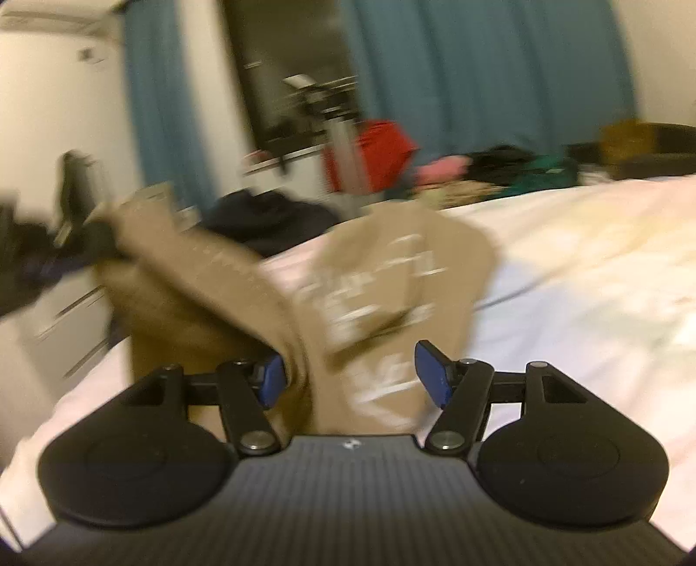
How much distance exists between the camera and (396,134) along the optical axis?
3.727ft

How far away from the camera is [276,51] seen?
60.08 inches

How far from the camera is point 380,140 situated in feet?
3.804

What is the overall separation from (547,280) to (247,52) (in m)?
1.980

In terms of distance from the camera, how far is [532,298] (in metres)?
0.300

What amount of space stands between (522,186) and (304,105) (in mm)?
837

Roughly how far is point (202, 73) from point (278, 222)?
5.231 ft

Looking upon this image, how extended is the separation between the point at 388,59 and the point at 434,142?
0.459 m

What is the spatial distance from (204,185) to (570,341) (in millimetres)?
1870

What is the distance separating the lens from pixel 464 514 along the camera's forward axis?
0.125 feet

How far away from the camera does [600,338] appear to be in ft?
0.709

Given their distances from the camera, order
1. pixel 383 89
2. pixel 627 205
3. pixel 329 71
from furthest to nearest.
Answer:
pixel 329 71, pixel 383 89, pixel 627 205

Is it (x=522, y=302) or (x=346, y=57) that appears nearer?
(x=522, y=302)

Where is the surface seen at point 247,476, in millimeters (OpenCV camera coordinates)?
(-18, 35, 46)

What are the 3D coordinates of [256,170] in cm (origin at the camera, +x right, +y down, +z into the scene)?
(-53.8, -55.9, 168.5)

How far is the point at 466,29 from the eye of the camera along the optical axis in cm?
116.9

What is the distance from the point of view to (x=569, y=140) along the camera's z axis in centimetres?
130.6

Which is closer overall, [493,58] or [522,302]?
[522,302]

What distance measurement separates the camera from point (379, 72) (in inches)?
51.01

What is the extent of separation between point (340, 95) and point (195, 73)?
40.79 inches

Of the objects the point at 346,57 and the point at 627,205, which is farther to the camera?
the point at 346,57

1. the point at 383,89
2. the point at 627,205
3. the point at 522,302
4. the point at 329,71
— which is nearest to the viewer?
the point at 522,302

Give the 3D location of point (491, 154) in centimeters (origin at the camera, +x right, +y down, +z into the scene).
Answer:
(58.8, -49.7, 122.8)
